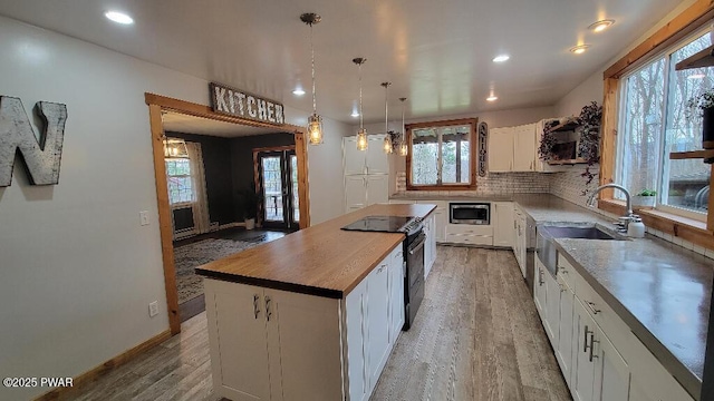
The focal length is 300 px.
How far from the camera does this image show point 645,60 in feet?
7.48

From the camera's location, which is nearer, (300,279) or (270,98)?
(300,279)

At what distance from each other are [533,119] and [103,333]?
6068 mm

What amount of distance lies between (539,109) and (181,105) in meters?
5.18

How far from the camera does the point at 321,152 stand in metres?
5.20

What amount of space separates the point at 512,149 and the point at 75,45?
521 centimetres

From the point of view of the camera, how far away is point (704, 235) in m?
1.58

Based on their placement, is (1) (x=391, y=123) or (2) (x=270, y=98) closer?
(2) (x=270, y=98)

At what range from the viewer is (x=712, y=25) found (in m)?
1.62

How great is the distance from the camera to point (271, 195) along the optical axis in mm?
7738

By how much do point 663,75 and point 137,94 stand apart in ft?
13.0

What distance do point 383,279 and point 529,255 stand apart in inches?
80.6

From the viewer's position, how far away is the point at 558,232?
2648mm

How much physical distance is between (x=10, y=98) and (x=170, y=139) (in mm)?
5010

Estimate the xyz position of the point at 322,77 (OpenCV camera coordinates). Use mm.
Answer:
(-352, -1276, 3086)

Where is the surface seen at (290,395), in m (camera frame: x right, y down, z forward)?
(-0.36, 1.07, 1.62)

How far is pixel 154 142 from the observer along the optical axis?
8.34ft

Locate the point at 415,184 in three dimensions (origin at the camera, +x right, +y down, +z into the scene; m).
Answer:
(1.16, -0.32, 5.92)

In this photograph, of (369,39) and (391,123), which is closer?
(369,39)

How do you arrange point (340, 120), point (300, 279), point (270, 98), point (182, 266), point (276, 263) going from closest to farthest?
point (300, 279)
point (276, 263)
point (270, 98)
point (182, 266)
point (340, 120)

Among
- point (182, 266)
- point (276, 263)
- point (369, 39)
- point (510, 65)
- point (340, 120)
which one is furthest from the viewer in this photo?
point (340, 120)

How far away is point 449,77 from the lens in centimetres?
321

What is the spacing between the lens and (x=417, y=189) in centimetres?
587
